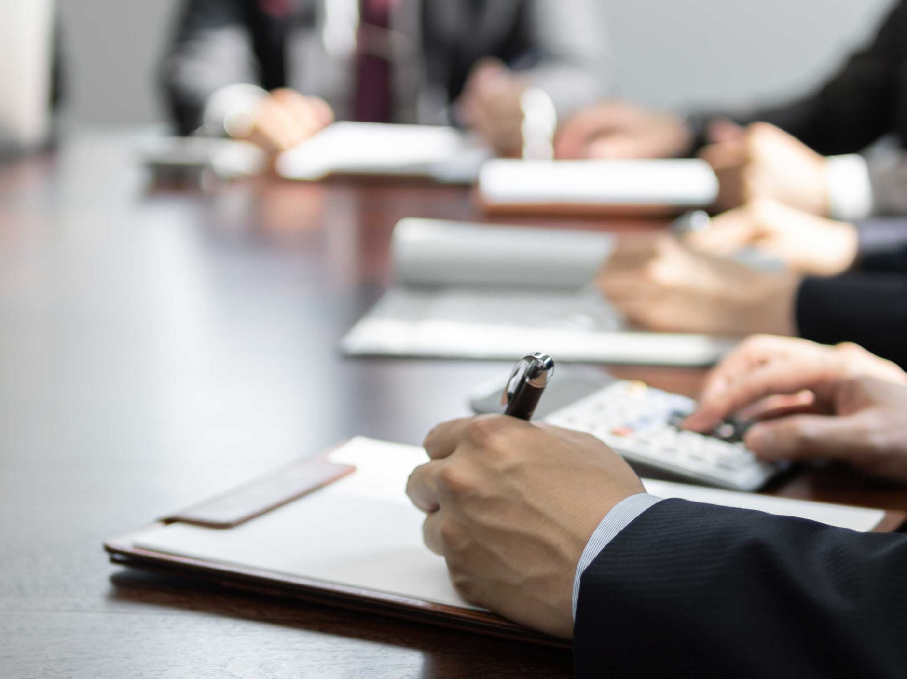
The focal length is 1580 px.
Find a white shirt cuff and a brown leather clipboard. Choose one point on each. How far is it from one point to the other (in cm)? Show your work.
White shirt cuff: pixel (611, 533), depth ≈ 71.6 cm
Brown leather clipboard: pixel (293, 585), depth ≈ 73.5 cm
Offset across the image ≈ 14.8 cm
Depth offset = 73.5 - 71.6 = 1.9 cm
Distance = √(offset across the image² + depth offset²) = √(14.8² + 1.9²) = 14.9 cm
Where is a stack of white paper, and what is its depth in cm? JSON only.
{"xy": [390, 530], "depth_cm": 79.1}
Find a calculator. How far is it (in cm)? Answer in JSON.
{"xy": [649, 429], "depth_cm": 92.0}
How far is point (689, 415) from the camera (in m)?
0.94
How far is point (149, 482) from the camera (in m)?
0.87
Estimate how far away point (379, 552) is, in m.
0.77
